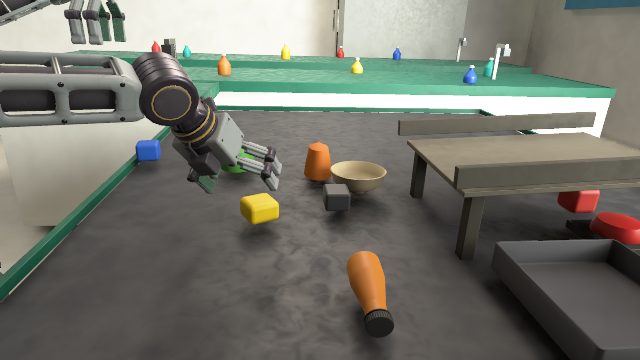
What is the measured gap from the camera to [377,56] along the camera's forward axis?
565.9cm

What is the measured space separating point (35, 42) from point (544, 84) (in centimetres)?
684.0

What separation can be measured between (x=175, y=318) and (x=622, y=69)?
19.894ft

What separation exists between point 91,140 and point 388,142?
1.772m

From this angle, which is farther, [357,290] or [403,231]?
[403,231]

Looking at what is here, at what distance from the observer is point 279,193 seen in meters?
0.922

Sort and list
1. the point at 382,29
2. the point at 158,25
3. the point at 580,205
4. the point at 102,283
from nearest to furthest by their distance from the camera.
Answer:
the point at 102,283, the point at 580,205, the point at 382,29, the point at 158,25

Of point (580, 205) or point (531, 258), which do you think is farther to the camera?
point (580, 205)

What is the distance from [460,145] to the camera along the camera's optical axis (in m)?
0.853

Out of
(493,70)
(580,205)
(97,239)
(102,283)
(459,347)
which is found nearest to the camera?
(459,347)

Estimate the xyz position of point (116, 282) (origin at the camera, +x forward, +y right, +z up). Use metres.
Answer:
(0.593, -0.300, -0.151)

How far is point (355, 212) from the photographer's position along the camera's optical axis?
33.12 inches

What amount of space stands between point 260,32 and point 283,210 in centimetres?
602.9

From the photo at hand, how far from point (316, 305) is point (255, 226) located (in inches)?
10.08

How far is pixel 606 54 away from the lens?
16.935 feet

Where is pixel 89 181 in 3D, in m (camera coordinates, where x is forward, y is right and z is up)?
(2.352, -1.346, -0.009)

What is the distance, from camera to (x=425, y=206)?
0.881m

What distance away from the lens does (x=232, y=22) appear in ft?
20.418

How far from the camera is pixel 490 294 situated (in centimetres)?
59.5

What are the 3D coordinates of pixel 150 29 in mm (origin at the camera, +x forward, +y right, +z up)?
(6151, -2588, 2298)

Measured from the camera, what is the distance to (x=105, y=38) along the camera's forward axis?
84.4 cm

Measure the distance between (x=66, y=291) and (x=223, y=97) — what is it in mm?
2430

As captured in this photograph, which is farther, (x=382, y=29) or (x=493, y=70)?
(x=382, y=29)
